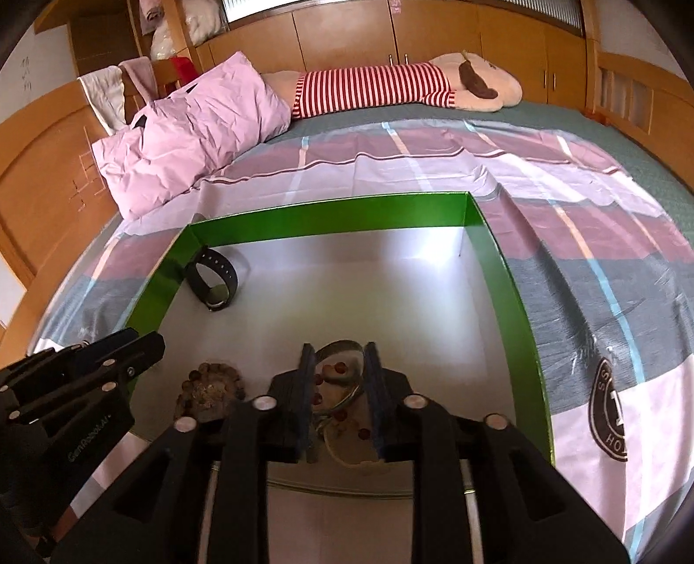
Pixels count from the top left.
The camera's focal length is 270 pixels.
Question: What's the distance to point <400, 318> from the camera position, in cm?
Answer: 21.5 centimeters

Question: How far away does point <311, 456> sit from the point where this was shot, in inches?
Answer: 5.8 inches

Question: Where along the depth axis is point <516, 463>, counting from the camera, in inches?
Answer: 2.0 inches

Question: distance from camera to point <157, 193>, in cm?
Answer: 47.3 centimeters

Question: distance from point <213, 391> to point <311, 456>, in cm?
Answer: 9.8 centimeters

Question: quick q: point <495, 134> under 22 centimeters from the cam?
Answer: no

